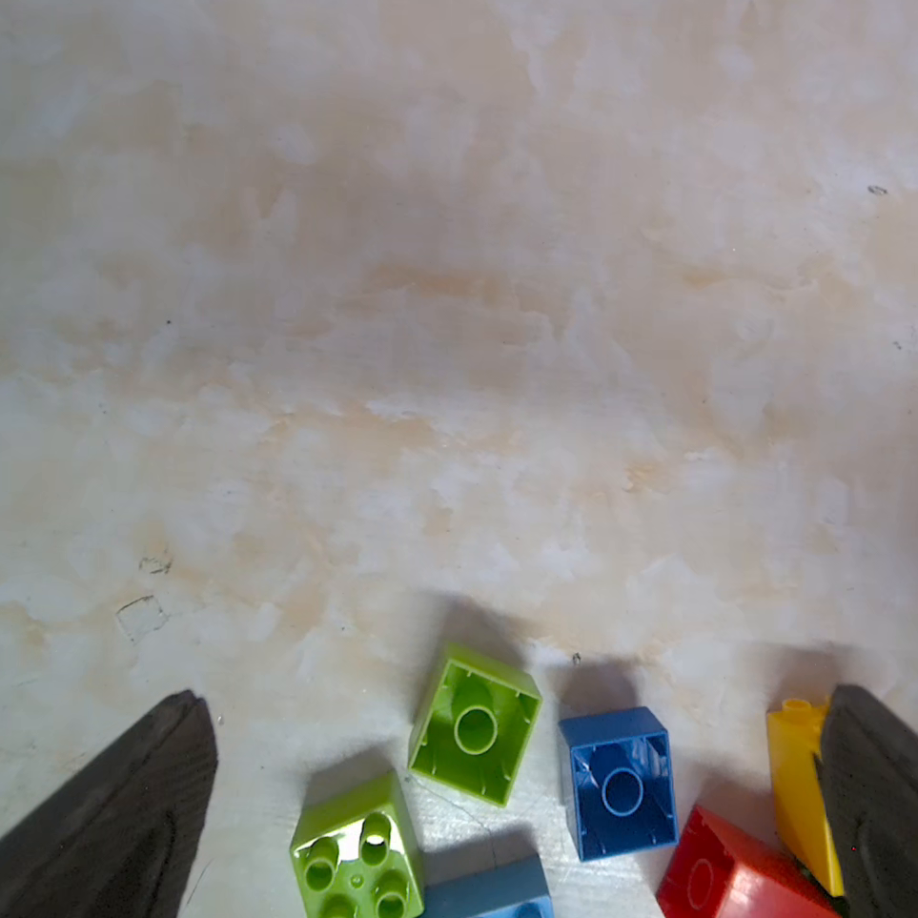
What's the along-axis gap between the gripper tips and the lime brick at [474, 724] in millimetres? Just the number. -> 68
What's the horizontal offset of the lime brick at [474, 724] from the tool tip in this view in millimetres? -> 10 left
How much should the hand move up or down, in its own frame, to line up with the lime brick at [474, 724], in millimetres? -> 93 down
